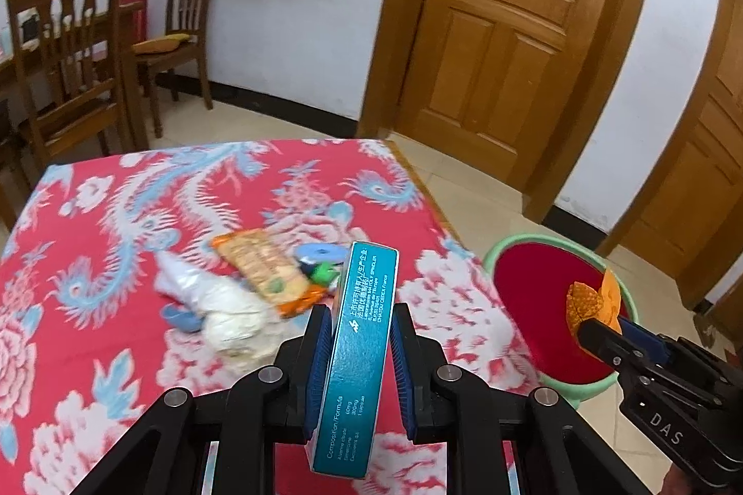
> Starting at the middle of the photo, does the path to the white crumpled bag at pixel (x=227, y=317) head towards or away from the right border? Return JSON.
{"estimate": "away from"}
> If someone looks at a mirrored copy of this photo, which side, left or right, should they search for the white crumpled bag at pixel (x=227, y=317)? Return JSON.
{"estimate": "right"}
